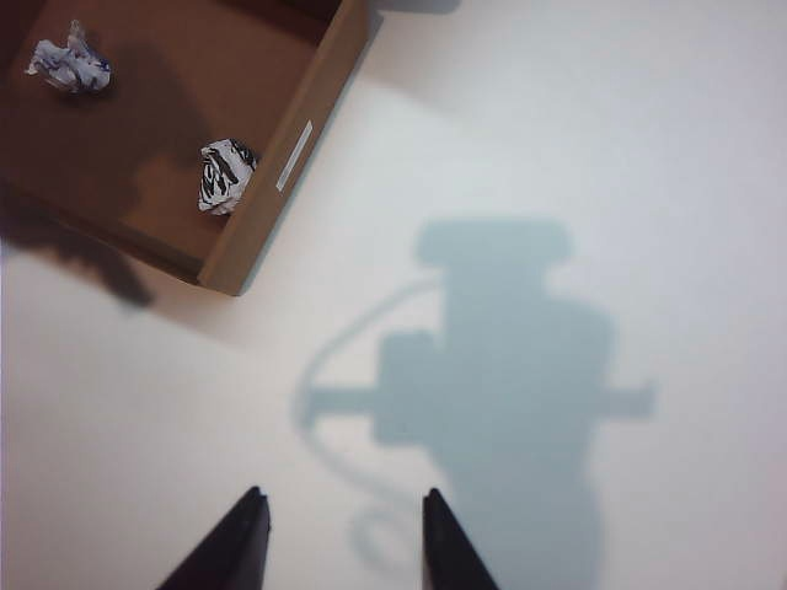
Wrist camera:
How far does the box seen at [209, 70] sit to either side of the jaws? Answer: The side-to-side move that centers the gripper on the box seen at [209, 70] is 11.8 centimetres to the left.
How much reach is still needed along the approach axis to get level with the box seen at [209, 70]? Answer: In the gripper's forward direction, the gap from the tips to the box seen at [209, 70] measures 31.0 centimetres.
